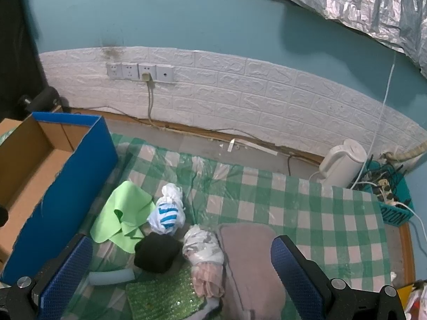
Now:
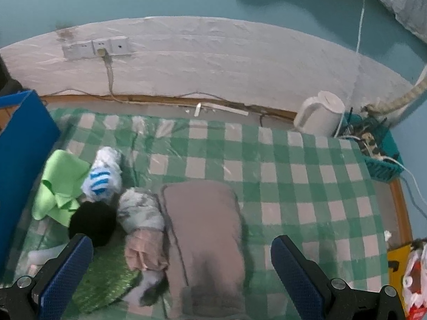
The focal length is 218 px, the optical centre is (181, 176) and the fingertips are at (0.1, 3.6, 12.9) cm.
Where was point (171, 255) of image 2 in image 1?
[228, 285]
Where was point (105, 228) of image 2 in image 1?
[169, 258]
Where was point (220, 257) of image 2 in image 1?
[267, 288]
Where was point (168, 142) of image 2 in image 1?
[223, 186]
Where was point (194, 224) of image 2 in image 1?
[246, 260]
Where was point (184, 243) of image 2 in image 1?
[239, 276]
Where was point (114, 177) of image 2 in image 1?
[180, 213]
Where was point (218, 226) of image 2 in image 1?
[265, 264]
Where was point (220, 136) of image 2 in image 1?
[268, 185]
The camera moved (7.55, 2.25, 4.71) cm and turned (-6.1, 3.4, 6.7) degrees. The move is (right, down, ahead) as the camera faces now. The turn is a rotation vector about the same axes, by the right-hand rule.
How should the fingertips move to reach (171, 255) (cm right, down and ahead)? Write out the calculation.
Same point in image 1: (228, 285)
Lens distortion: too large to triangulate
Depth: about 24.4 cm
Right of the camera: about -1.1 cm
Down from the camera: about 9.3 cm
From the fingertips = (right, down, depth) - fingertips = (-1.1, 9.3, 24.4) - (0.1, 3.6, 12.9) = (-1.2, 5.7, 11.5) cm
Would the fingertips close on that exact spot? no
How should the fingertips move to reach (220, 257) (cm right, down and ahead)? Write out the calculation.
Same point in image 1: (267, 288)
Lens distortion: too large to triangulate
Depth: about 22.8 cm
Right of the camera: about 4.4 cm
Down from the camera: about 9.1 cm
From the fingertips = (right, down, depth) - fingertips = (4.4, 9.1, 22.8) - (0.1, 3.6, 12.9) = (4.3, 5.5, 9.9) cm
Would the fingertips close on that exact spot? no
